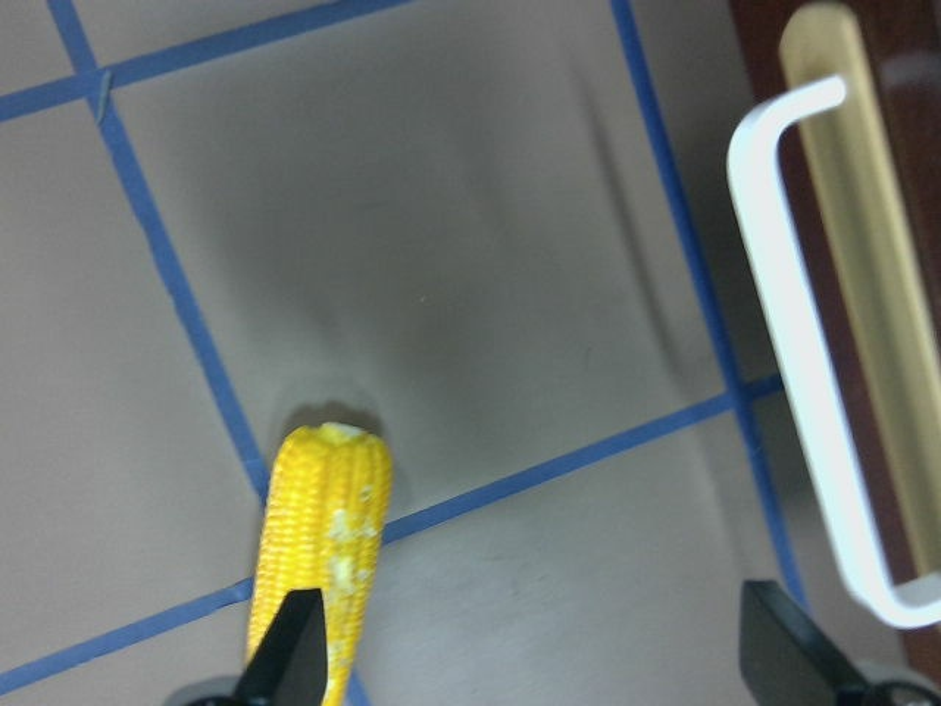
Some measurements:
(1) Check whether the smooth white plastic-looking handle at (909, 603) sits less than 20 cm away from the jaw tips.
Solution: Yes.
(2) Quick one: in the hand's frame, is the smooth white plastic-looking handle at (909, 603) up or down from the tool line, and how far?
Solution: 2.7 cm down.
